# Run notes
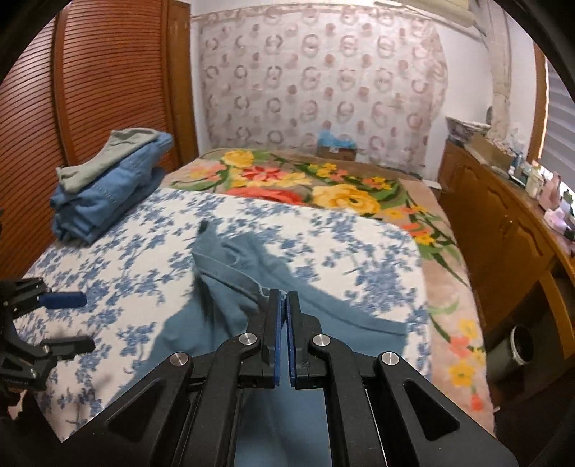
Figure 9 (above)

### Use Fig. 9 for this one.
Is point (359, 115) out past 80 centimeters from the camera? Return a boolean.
true

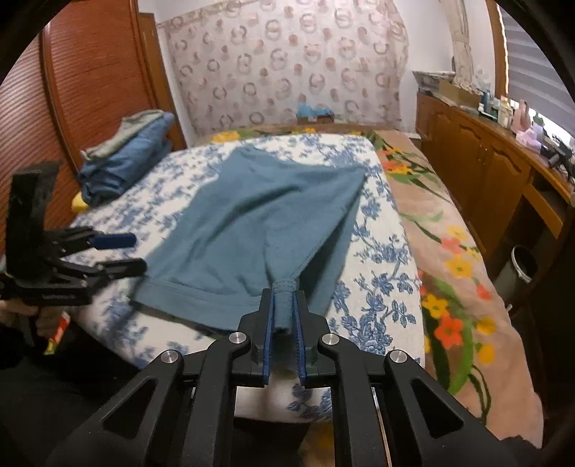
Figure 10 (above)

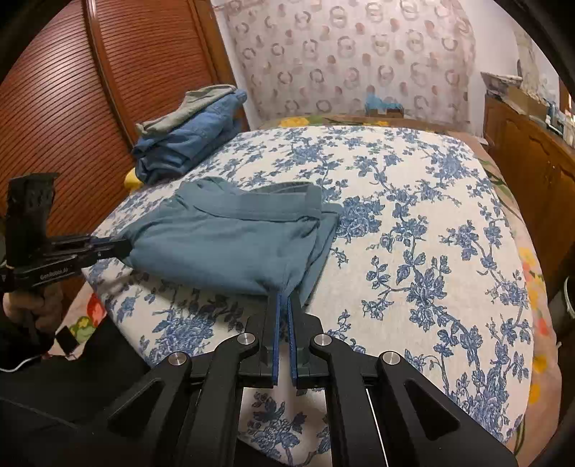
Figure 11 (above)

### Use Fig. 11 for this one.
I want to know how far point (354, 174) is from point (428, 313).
roughly 19.3 centimeters

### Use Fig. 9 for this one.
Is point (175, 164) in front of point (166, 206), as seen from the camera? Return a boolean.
false

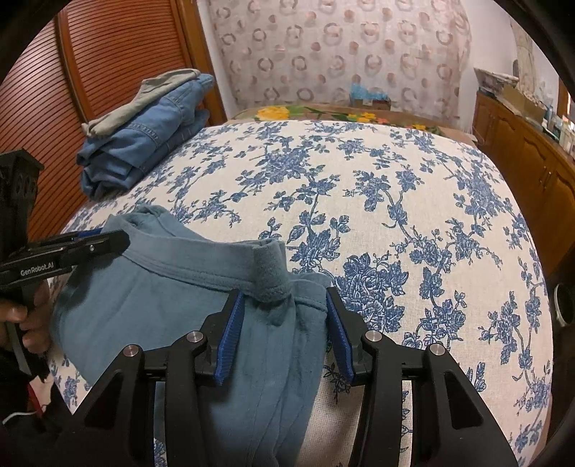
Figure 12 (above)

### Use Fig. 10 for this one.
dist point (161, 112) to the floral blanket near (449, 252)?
roughly 87.0 centimeters

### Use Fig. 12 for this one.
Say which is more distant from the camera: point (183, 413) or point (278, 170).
point (278, 170)

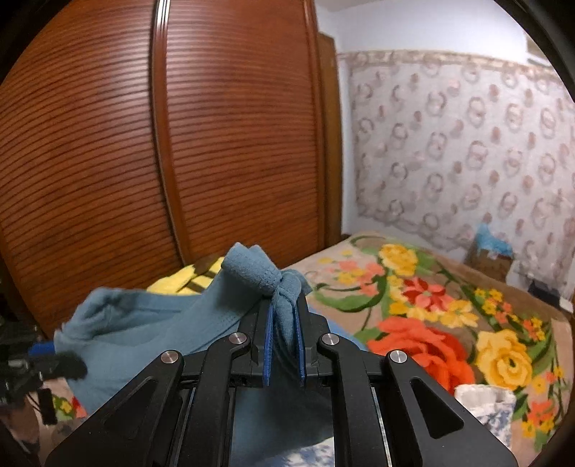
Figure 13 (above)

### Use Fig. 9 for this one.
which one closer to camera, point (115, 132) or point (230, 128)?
point (115, 132)

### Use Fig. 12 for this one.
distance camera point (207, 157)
roughly 29.1 centimeters

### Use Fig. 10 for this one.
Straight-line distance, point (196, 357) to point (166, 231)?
roughly 24.1 centimeters

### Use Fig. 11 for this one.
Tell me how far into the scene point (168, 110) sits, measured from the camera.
roughly 89.5 centimeters

